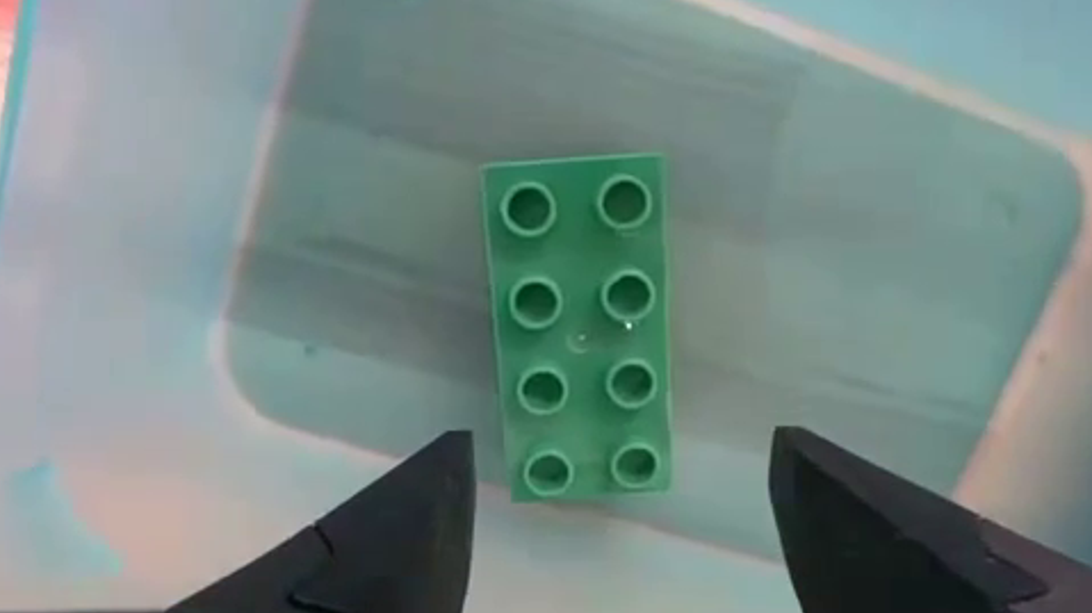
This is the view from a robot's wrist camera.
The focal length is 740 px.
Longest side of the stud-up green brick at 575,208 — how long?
0.062 m.
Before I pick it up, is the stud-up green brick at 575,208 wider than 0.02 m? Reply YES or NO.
YES.
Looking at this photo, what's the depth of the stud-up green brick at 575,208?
0.129 m.
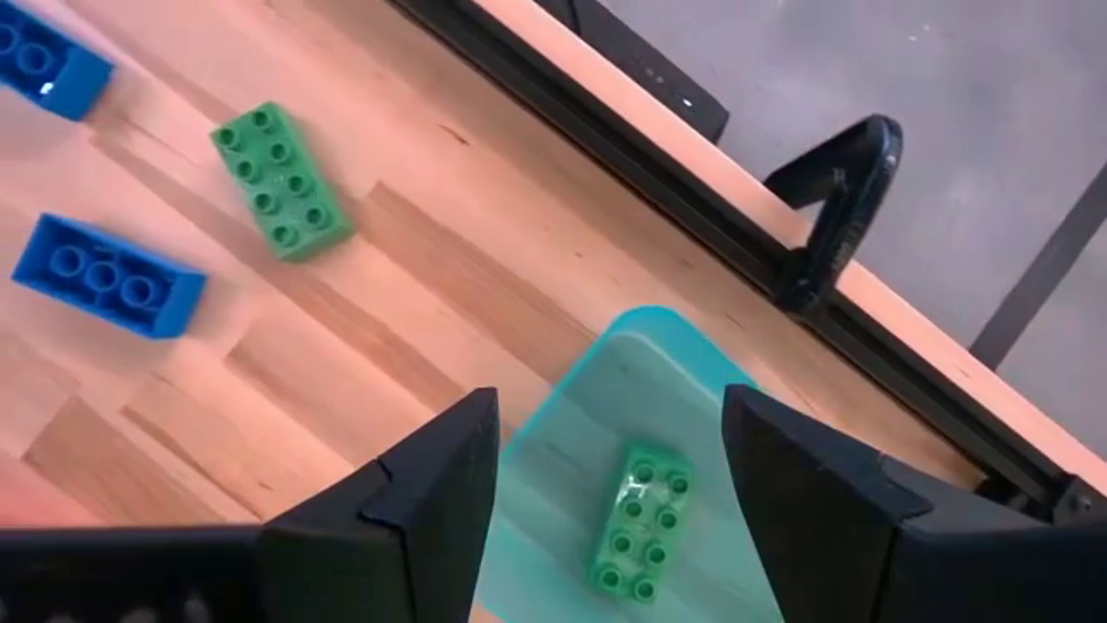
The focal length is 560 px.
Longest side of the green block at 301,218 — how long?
0.067 m.
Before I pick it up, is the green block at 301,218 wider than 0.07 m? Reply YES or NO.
NO.
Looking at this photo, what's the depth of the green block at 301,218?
0.246 m.
